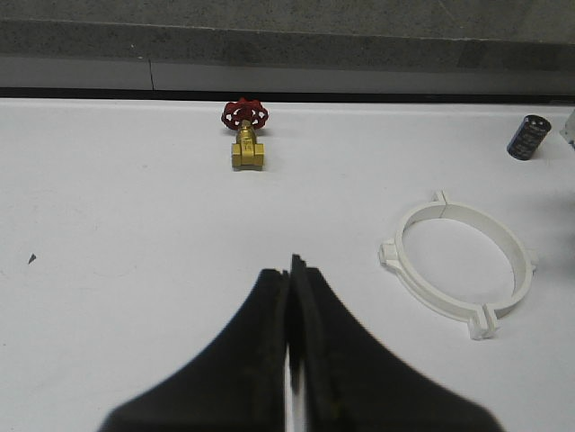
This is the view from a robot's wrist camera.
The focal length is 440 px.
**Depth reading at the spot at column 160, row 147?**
Depth: 481 millimeters.

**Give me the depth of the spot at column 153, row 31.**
Roughly 468 millimeters.

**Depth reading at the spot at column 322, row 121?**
Around 542 millimeters.

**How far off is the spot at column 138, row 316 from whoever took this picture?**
348 millimeters, roughly.

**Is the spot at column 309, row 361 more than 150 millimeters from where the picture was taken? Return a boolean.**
False

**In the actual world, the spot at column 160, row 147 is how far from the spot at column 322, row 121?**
I get 195 millimeters.

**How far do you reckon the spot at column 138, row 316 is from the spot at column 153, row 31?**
294 millimeters

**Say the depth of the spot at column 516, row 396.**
I'd estimate 333 millimeters.

